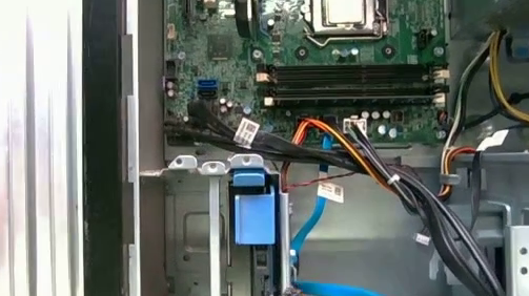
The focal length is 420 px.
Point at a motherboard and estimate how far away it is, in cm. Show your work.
Pixel: (305, 1)
Edges: (165, 20), (444, 20)
Apparent size = 444 - 165 = 279 px
Actual size ≈ 24.3 cm
Depth = focal length * actual size / apparent size = 420 * 24.3 / 279 = 36.6 cm
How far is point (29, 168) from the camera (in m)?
0.385
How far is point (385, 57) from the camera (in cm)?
35.9
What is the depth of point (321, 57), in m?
0.361
